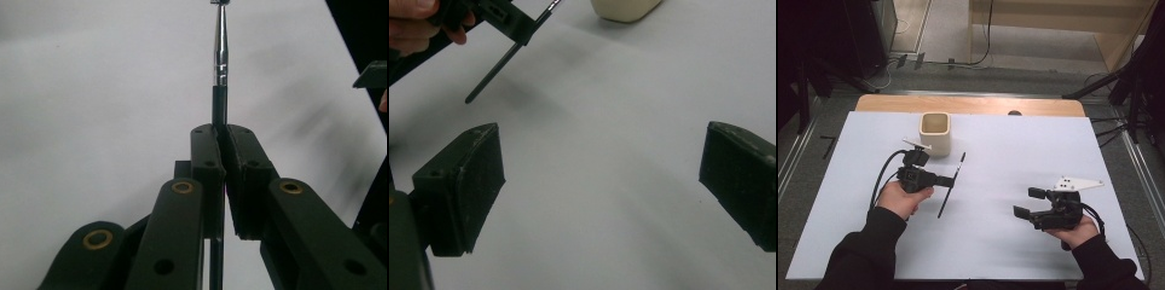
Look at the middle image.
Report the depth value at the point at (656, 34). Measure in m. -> Somewhere near 0.291 metres.
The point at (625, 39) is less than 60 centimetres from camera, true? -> Yes
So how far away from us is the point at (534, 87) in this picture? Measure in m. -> Somewhere near 0.314 metres.
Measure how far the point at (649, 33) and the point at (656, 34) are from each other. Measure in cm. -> About 1.0 centimetres.
